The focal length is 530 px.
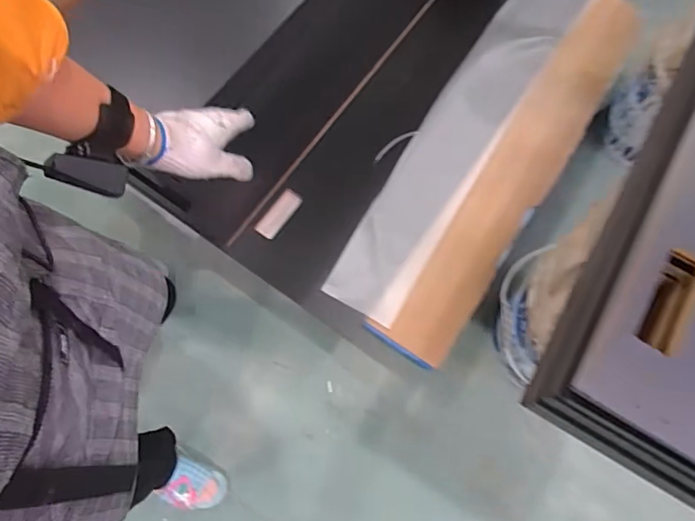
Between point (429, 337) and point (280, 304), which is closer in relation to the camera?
point (429, 337)

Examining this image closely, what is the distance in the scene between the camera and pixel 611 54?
141.3cm

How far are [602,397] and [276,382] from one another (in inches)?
34.13

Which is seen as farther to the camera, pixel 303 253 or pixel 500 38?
pixel 500 38

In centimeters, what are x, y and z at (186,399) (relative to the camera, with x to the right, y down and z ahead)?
(-39.1, 33.5, 126.5)

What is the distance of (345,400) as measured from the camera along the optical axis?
129.9cm

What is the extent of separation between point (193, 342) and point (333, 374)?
1.181ft

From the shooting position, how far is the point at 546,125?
1.387 metres

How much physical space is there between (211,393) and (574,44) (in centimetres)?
130.7

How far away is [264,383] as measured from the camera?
1.288 meters

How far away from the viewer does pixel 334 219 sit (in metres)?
1.254

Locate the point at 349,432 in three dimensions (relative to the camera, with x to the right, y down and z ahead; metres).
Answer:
(0.005, 0.414, 1.272)

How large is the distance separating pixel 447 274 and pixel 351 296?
236 millimetres

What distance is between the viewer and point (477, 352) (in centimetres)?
134.6

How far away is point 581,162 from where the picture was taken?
157.0 cm

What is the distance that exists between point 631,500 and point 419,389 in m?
0.539

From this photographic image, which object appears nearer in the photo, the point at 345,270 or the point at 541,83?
the point at 345,270

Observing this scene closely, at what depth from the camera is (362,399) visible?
4.277 ft

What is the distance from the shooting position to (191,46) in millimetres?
1194

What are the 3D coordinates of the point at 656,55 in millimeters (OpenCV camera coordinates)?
(739, -490, 1283)

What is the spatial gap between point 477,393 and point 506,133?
67.5cm
